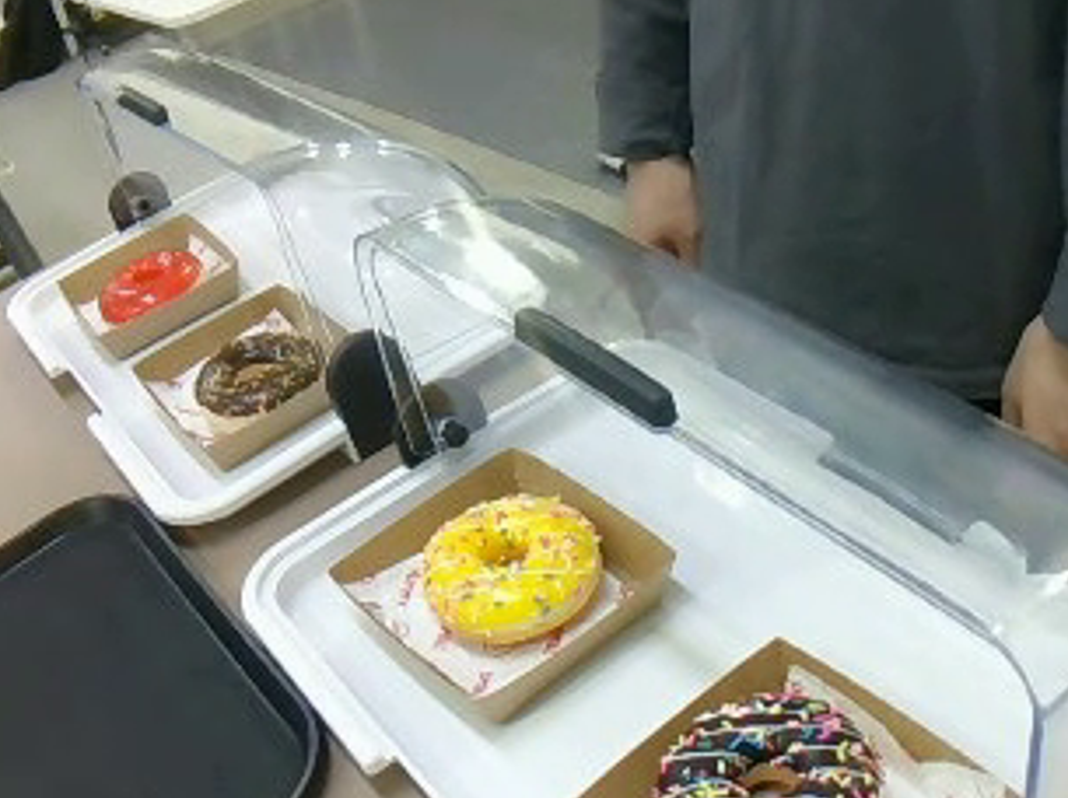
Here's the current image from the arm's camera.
Input: Once the photo is flipped left to right, which side of the frame holds the black tray at column 57, row 743, left or right?
Output: right
Input: Pushing the black tray at column 57, row 743 from its left side in the image, would it travel toward the middle or the edge of the photo?
Output: the middle
